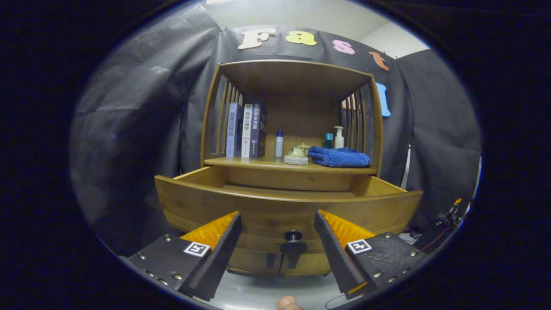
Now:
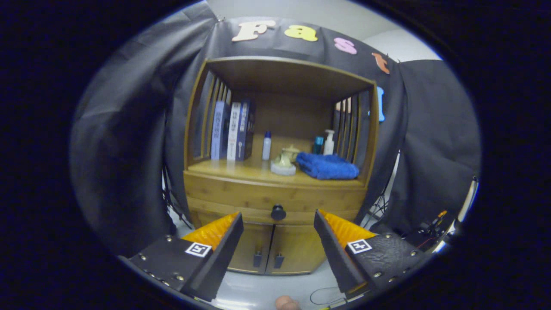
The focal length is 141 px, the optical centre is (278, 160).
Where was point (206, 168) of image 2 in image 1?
[222, 161]
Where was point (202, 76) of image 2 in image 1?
[217, 79]
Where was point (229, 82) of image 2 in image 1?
[240, 86]
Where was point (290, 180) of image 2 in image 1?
[303, 167]
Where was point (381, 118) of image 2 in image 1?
[386, 111]
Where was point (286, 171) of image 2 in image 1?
[298, 160]
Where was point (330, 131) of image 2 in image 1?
[339, 127]
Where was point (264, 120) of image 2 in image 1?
[276, 120]
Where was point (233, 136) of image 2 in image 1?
[246, 135]
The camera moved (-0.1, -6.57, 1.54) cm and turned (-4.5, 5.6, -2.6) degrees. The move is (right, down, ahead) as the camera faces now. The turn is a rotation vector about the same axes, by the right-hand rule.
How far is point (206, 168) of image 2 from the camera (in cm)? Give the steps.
In image 1: (222, 161)
Lens distortion: too large to triangulate
Depth by eye: about 37.6 cm
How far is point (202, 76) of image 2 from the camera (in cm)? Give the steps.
In image 1: (217, 79)
Lens distortion: too large to triangulate
Depth by eye: about 30.5 cm
